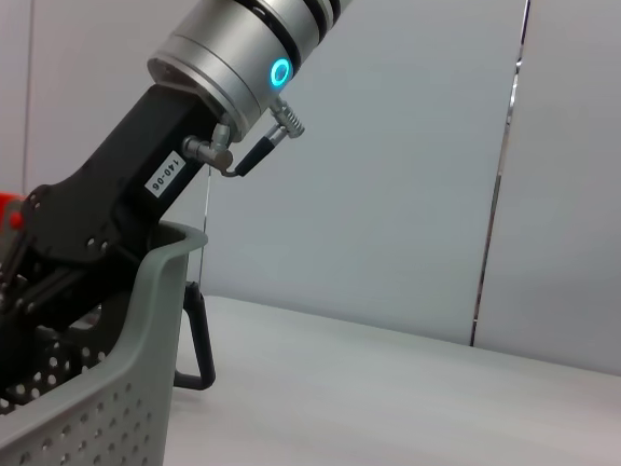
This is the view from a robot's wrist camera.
The depth gap between the surface at (209, 464) and the farther surface at (467, 320) is 38.4 cm.
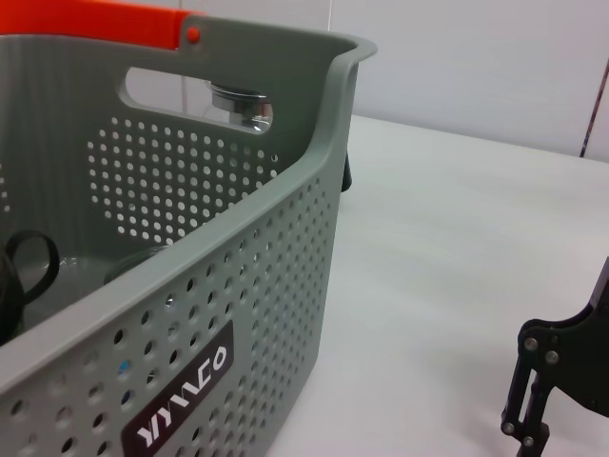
The depth gap between the surface at (196, 386) and the farther surface at (422, 341) is 19.9 cm.
